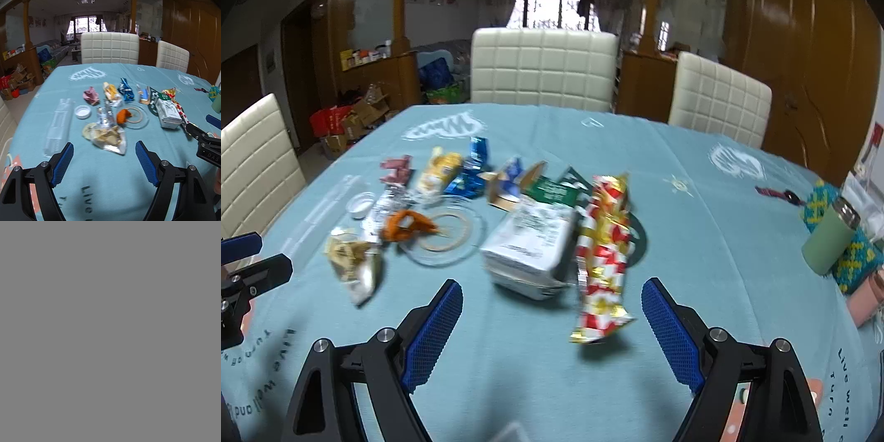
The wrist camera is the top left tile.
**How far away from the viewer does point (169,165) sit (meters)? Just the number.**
0.066

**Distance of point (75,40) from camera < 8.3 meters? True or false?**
true

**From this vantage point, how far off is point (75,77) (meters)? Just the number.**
0.415

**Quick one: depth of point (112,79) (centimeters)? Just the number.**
40.8

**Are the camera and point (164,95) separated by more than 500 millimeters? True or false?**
false

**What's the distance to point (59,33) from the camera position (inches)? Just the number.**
150.8

